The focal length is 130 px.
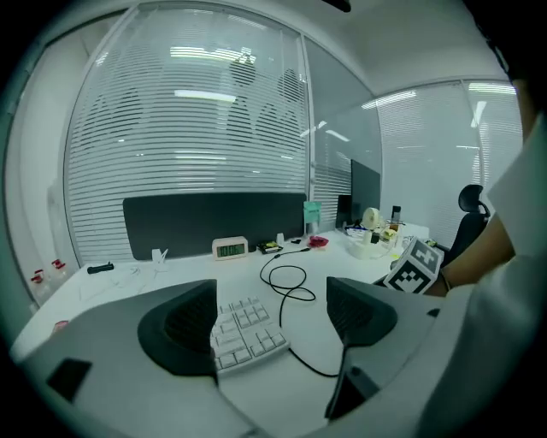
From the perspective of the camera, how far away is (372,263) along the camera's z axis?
1.454 feet

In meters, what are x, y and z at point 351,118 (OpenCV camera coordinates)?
(0.691, -0.888, 0.877)

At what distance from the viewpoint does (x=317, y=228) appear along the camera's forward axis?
769mm

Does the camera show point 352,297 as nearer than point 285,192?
Yes

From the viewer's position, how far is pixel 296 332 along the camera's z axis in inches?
8.11

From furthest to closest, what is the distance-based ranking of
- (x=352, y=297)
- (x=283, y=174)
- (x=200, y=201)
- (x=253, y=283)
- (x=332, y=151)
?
(x=332, y=151) → (x=283, y=174) → (x=200, y=201) → (x=253, y=283) → (x=352, y=297)

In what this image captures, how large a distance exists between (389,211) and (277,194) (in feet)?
4.870

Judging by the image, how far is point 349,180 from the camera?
0.927 metres

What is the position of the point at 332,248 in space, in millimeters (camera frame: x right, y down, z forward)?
(294, 153, 604)

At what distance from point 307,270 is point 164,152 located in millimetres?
710

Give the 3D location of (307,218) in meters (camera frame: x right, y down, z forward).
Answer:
(0.185, 0.003, 0.706)

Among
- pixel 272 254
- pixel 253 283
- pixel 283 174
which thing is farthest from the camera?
pixel 283 174

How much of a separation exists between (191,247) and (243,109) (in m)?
0.667

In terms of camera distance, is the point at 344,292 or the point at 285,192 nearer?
the point at 344,292

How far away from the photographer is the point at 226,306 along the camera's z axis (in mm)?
223

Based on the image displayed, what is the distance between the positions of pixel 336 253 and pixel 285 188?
416mm

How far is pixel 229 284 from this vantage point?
0.344 meters

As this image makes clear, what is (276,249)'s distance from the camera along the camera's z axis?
1.816ft

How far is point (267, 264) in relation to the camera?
1.514ft

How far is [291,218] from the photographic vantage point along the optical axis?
0.658 m

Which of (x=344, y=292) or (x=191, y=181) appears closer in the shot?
(x=344, y=292)

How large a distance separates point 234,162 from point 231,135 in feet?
0.422

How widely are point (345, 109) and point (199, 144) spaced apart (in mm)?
1179
